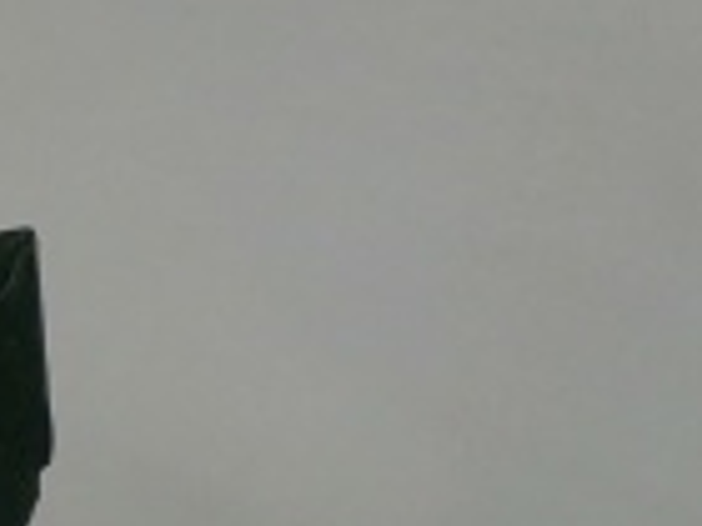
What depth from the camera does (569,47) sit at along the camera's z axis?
1.037ft

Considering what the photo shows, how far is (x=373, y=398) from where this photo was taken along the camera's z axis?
23.0 centimetres

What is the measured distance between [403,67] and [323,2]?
1.79 inches

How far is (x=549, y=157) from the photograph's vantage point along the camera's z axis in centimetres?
28.1

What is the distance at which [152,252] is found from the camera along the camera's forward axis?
10.47 inches

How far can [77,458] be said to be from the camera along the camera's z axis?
22.4 centimetres

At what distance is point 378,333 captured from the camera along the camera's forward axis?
0.795 feet

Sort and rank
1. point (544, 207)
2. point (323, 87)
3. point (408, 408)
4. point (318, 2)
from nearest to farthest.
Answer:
point (408, 408) < point (544, 207) < point (323, 87) < point (318, 2)

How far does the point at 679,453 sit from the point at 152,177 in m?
0.149

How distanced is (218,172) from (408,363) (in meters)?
0.083

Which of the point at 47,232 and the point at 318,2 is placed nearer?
the point at 47,232

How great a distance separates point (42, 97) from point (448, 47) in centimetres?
11.9

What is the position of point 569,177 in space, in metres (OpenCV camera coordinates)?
(0.055, -0.022, 0.274)

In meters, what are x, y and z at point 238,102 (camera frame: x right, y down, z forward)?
(-0.032, -0.046, 0.307)

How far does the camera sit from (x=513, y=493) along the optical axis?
0.211 meters

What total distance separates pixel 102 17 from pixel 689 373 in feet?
0.706

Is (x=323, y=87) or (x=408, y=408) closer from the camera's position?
(x=408, y=408)

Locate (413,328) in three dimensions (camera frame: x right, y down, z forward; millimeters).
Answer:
(14, 14, 242)

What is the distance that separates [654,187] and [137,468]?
141 millimetres

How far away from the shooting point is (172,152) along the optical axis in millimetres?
293

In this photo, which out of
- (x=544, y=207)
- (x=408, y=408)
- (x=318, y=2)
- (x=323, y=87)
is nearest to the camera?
(x=408, y=408)

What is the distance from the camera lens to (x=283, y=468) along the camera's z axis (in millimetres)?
218

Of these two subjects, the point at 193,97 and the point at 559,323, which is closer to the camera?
the point at 559,323
